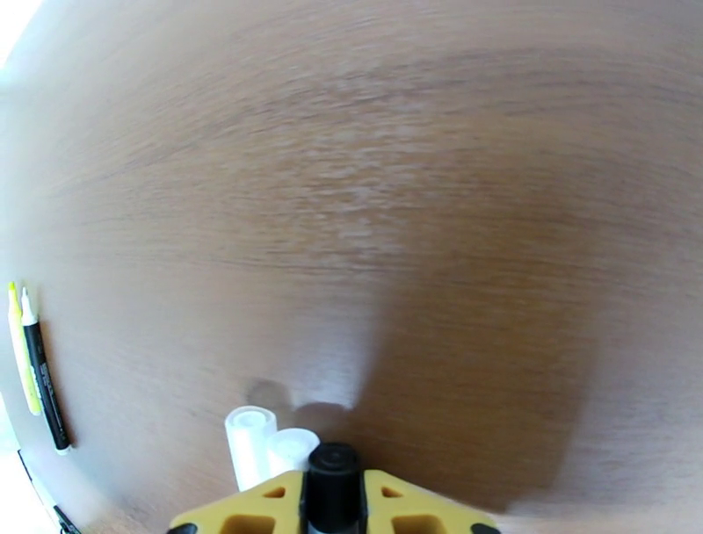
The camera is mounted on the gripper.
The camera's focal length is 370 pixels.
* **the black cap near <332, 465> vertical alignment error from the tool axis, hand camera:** 1.0 centimeters up.
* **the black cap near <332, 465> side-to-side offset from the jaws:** 0.5 centimeters left.
